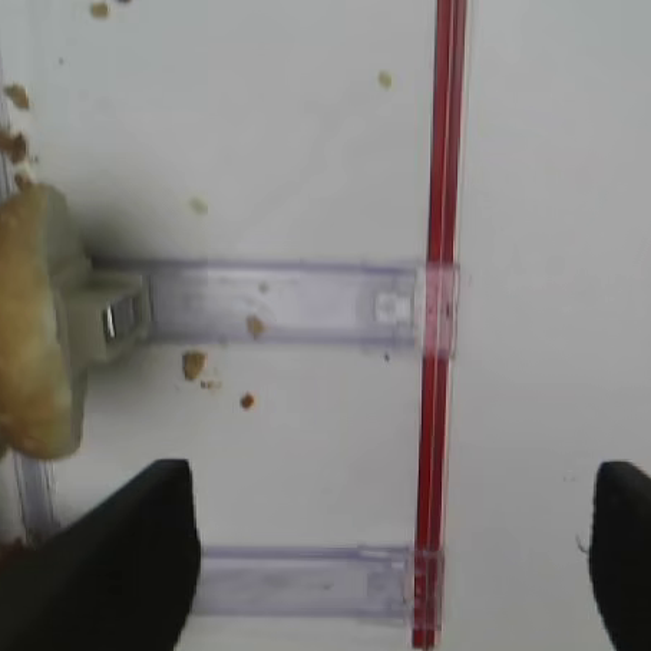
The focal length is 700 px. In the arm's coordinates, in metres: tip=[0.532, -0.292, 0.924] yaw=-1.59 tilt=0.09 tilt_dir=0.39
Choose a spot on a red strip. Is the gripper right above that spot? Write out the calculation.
Red strip: pixel (438, 415)
Spot straight below the gripper: (406, 289)
Gap right in the image ≈ 0.013 m
Gap up in the image ≈ -0.053 m
Image right, in the arm's axes = (cos(yaw), sin(yaw)) = (cos(-1.59), sin(-1.59)) = (-0.019, -1.000)
Image up, in the arm's axes = (-sin(yaw), cos(yaw)) = (1.000, -0.019)
Move = gap right · image right + gap up · image up = 0.013 · (-0.019, -1.000) + (-0.053) · (1.000, -0.019) = (-0.053, -0.012) m
Target = tip + move = (0.532, -0.292) + (-0.053, -0.012) = (0.479, -0.304) m
Length of the move = √((-0.053)² + (-0.012)²) = 0.054 m
Lined up (within 0.02 m)? 0.054 ≥ 0.02, so no
